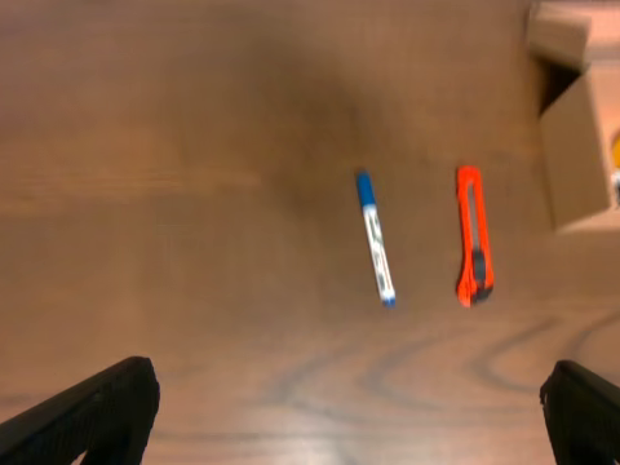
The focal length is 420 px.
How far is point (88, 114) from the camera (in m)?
0.469
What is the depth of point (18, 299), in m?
0.425
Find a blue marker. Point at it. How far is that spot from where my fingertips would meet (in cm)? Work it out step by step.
Where the fingertips would meet: pixel (342, 381), depth ≈ 9.5 cm
Blue marker: pixel (364, 186), depth ≈ 44.3 cm
Forward = object depth - fingertip depth = 44.3 - 9.5 = 34.8 cm
Right of the fingertips ≈ 2.0 cm
Down from the fingertips ≈ -8.3 cm
Distance = √(forward² + right² + down²) = √(34.8² + 2.0² + (-8.3)²) = 35.8 cm
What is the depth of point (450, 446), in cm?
40.7
